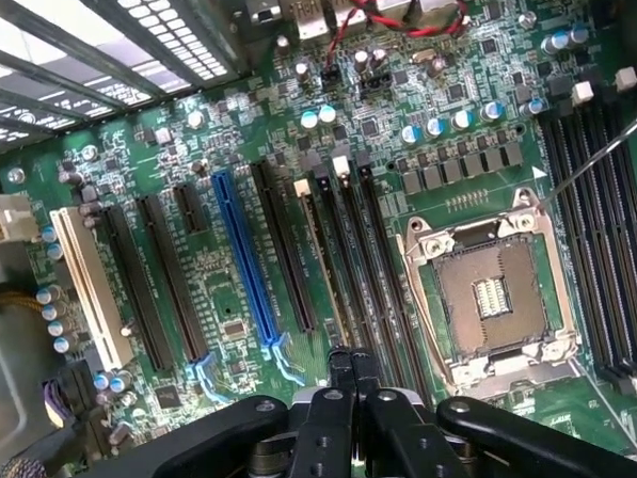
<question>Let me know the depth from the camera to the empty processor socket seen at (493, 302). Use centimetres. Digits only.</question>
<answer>21.8</answer>
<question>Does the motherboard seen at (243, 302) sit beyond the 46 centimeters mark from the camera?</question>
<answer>No</answer>
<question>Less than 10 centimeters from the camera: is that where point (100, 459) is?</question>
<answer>No</answer>
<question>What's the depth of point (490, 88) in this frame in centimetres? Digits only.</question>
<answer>20.8</answer>
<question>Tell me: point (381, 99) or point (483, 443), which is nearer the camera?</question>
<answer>point (483, 443)</answer>
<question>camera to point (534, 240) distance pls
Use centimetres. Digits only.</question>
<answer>21.5</answer>
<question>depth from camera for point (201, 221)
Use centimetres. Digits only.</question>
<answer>21.2</answer>
